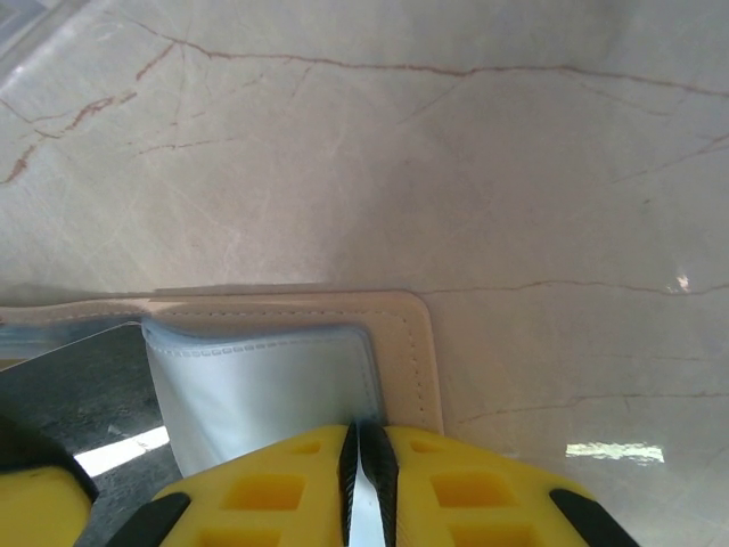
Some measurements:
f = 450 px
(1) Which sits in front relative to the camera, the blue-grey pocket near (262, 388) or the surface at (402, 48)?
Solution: surface at (402, 48)
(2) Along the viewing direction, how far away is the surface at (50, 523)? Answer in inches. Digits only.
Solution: 3.7
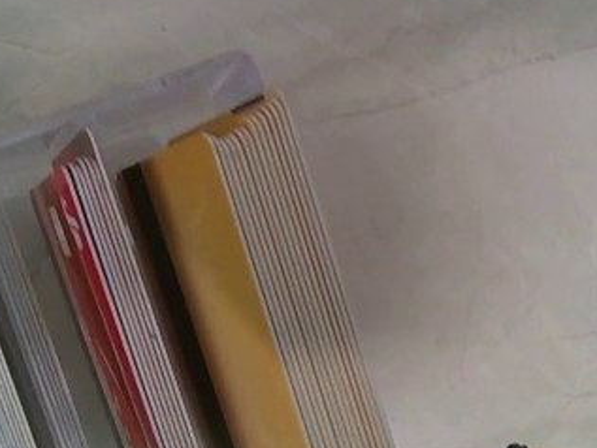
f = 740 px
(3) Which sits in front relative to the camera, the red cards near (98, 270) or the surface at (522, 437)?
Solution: red cards near (98, 270)
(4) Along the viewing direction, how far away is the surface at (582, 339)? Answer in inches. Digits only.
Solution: 7.5
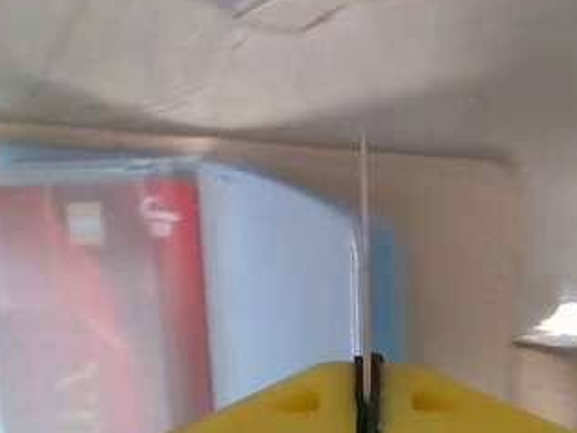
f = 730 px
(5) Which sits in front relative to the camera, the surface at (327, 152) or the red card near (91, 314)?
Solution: surface at (327, 152)
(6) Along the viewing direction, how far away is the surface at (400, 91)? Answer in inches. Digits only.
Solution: 6.0
